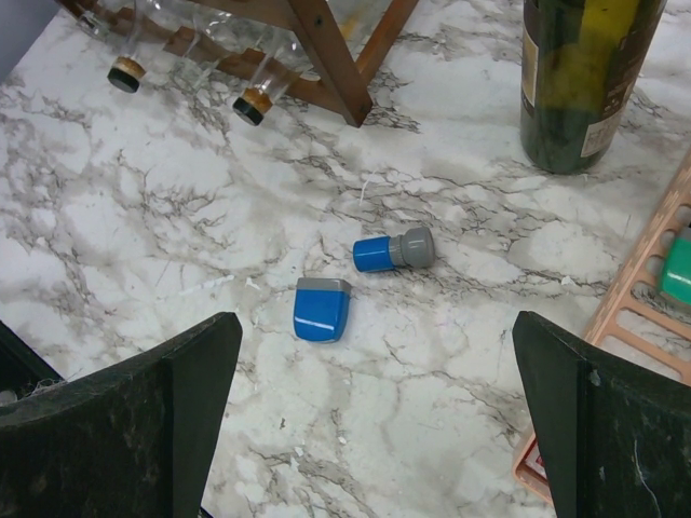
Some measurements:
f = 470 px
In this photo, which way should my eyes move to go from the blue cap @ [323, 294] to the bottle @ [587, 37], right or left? right
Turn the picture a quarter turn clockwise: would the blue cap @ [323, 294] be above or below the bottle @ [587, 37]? above
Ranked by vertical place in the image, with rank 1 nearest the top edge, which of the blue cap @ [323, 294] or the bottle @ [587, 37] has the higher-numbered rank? the blue cap
